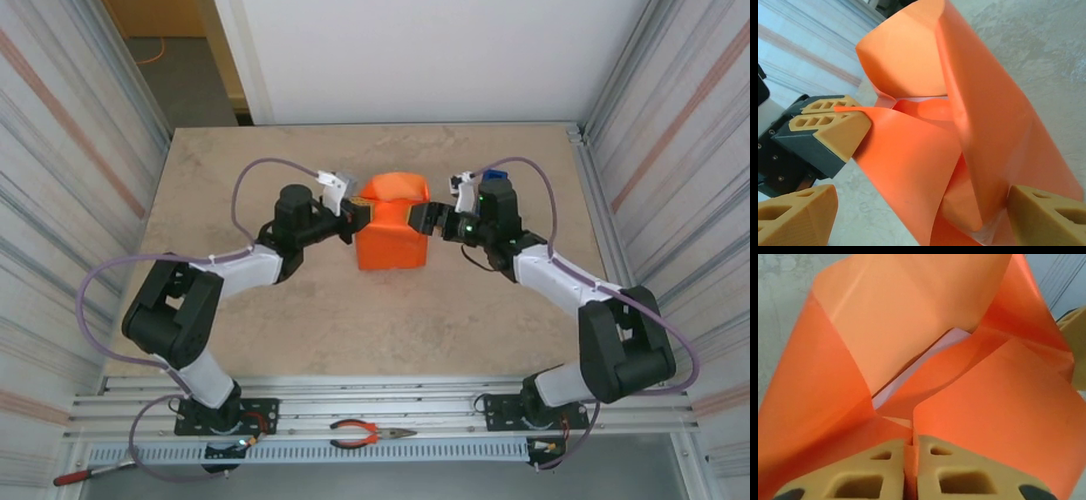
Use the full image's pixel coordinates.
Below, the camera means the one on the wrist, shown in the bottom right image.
For the gift box at pixel (932,360), what's the left/right correction for the gripper? Answer in a sentence.
Answer:
For the fingers to line up with the gift box at pixel (932,360), the hand should shift 12 millimeters right.
In gripper-forward terms, how far away is the gift box at pixel (932,360) from the tips? Answer in a sentence.
Answer:
In the pointing direction, the distance still to close between the jaws and the gift box at pixel (932,360) is 70 millimeters.
